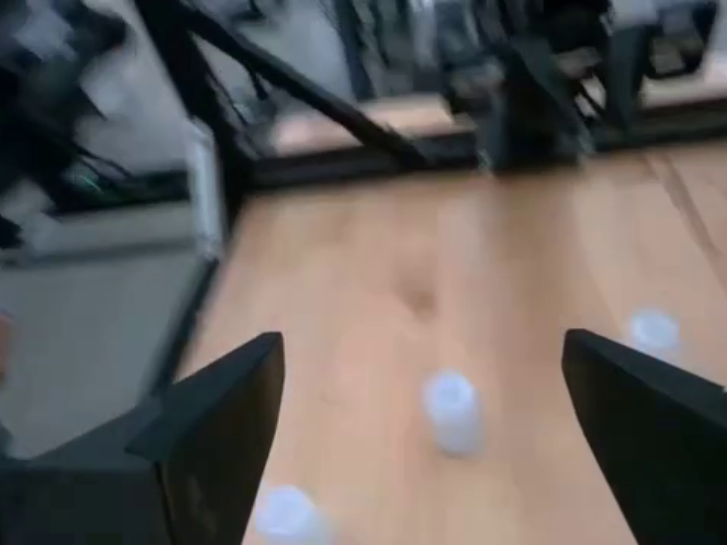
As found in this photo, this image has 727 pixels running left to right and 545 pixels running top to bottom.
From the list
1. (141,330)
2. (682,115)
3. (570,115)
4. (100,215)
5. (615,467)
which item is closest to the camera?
(615,467)

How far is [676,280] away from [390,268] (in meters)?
0.257

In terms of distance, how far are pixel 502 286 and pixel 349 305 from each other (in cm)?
14.4

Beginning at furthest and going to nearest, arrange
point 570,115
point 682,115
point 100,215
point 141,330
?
point 100,215, point 682,115, point 141,330, point 570,115

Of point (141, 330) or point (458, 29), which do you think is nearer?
point (458, 29)

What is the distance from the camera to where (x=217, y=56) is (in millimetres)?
552

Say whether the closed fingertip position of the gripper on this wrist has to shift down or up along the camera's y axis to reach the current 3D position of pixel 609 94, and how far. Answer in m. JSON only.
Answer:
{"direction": "up", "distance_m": 0.134}

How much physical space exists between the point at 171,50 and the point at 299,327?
0.321 metres

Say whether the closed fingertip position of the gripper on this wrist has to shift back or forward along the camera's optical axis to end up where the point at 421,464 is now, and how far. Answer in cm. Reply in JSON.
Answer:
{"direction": "forward", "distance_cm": 23.9}

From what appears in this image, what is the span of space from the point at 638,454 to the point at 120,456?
79 millimetres

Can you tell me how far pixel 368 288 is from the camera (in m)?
0.484

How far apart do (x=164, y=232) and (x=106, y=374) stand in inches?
8.28

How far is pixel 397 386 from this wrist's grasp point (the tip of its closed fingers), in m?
0.298

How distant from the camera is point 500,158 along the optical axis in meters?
0.559

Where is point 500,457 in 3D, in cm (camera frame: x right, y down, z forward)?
(9.6, 12.9, 33.9)

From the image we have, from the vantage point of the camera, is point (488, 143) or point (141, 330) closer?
point (141, 330)

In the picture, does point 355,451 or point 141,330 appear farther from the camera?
point 141,330

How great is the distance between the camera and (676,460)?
0.239 ft

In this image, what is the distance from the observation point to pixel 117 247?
2.038 feet

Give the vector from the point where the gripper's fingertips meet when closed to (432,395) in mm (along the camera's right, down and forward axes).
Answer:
(29, 60, 208)

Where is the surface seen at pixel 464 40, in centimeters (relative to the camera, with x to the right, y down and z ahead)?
(7.1, -16.3, 34.5)

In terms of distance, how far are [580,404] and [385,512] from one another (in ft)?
0.873

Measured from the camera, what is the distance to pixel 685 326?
0.379 meters

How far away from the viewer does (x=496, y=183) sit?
22.04 inches

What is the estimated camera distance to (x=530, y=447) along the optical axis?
13.37 inches

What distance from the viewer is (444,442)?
34.6 cm

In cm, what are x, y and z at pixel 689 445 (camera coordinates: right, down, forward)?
(4.8, 2.6, 7.0)
